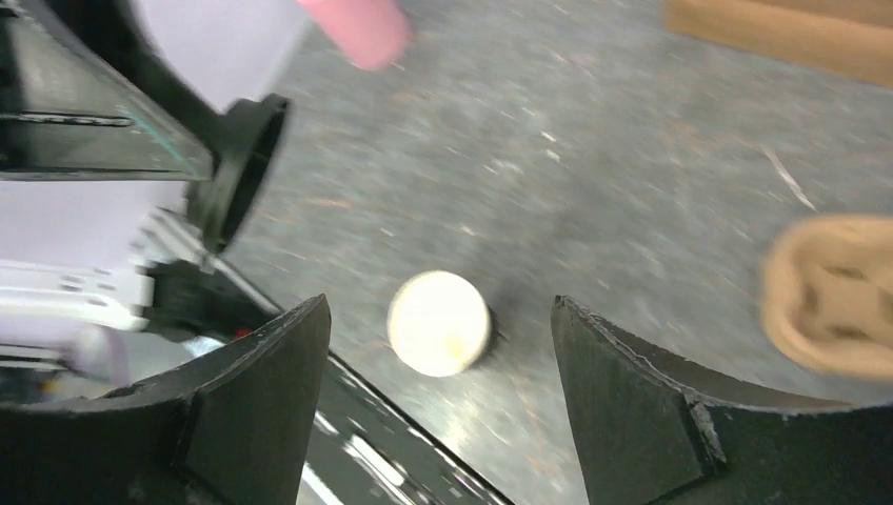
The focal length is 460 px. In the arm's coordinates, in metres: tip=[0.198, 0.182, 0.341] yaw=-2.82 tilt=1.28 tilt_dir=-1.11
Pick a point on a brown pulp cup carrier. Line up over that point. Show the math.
Brown pulp cup carrier: pixel (829, 262)
Going straight down, the gripper lands at: (588, 382)
Error right in the image ~ 0.192 m
Error up in the image ~ 0.076 m
Image right, in the arm's axes = (cos(yaw), sin(yaw)) = (cos(-2.82), sin(-2.82)) = (-0.949, -0.316)
Image up, in the arm's axes = (-sin(yaw), cos(yaw)) = (0.316, -0.949)
Move = error right * image right + error up * image up = 0.192 * (-0.949, -0.316) + 0.076 * (0.316, -0.949) = (-0.158, -0.133) m
New position = tip + move = (0.198, 0.182) + (-0.158, -0.133) = (0.040, 0.049) m
Distance to move = sqrt((-0.158)**2 + (-0.133)**2) = 0.207 m
Already lined up (within 0.02 m)? 0.207 >= 0.02, so no
